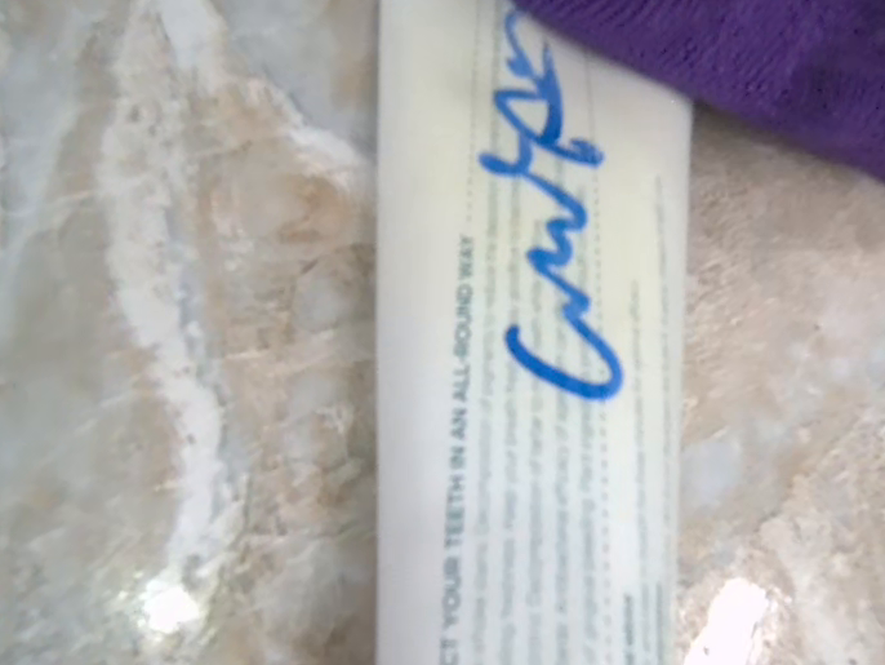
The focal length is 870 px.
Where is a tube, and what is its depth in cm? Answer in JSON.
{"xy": [532, 143], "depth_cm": 11.8}
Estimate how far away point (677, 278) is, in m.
0.121
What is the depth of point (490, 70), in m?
0.121
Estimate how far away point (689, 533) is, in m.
0.119
